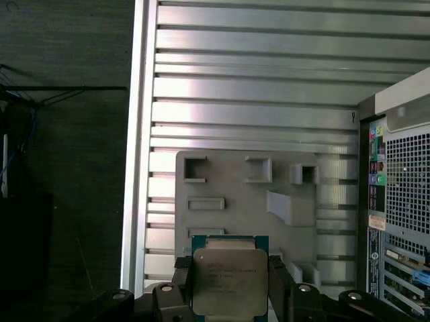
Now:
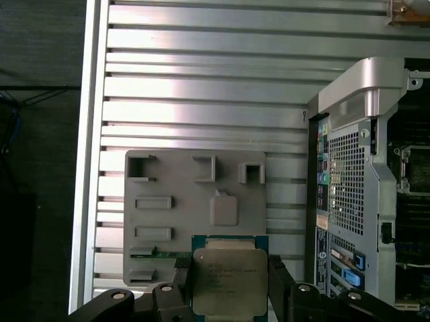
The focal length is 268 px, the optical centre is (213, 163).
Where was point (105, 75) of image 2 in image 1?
[154, 76]
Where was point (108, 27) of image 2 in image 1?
[156, 28]
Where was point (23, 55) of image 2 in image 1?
[40, 55]
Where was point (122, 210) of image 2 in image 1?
[173, 212]
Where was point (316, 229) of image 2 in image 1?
[368, 229]
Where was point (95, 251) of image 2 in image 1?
[145, 252]
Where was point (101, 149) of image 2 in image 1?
[150, 150]
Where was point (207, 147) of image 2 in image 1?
[258, 148]
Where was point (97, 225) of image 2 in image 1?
[146, 226]
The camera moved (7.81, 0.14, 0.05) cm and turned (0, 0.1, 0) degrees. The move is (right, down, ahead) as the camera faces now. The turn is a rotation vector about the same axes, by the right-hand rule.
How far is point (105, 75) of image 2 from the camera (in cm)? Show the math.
Same point in image 1: (154, 76)
Lens distortion: small
With the camera's turn undone = (154, 76) rotated by (0, -0.1, 0) degrees = (154, 76)
Disparity in x = 154 - 105 = 49 px
Pixels from centre = 154 - 213 = -59 px
Depth = (focal length * move right - pixels from centre * move ahead) / disparity = (268 * 7.81 - (-59) * 0.05) / 49 = (2093.08 - (-2.95)) / 49 = 2096.03 / 49 = 42.8 cm
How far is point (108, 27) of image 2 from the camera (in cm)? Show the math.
Same point in image 1: (156, 28)
Lens distortion: small
With the camera's turn undone = (156, 28) rotated by (0, -0.1, 0) degrees = (156, 28)
Disparity in x = 156 - 108 = 48 px
Pixels from centre = 156 - 213 = -57 px
Depth = (focal length * move right - pixels from centre * move ahead) / disparity = (268 * 7.81 - (-57) * 0.05) / 48 = (2093.08 - (-2.85)) / 48 = 2095.93 / 48 = 43.7 cm
